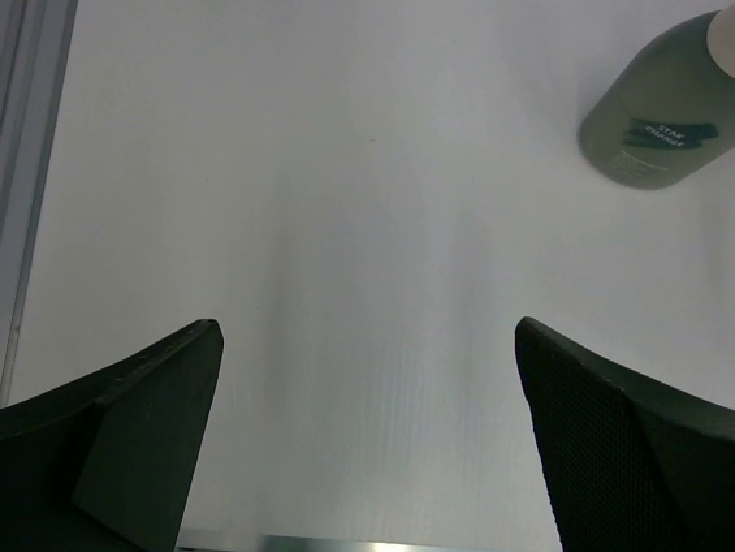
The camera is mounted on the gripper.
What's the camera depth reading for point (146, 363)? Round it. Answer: It's roughly 11 cm from the lens.
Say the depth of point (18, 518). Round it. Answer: Roughly 7 cm from the viewpoint.
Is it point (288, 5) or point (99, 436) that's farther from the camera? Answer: Point (288, 5) is more distant.
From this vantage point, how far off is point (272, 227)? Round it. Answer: 39 cm from the camera.
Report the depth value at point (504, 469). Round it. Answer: Looks like 36 cm.
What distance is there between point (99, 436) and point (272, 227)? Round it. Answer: Close to 32 cm.
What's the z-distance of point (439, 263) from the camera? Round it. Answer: Maybe 39 cm.
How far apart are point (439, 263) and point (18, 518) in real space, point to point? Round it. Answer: Looks like 34 cm.
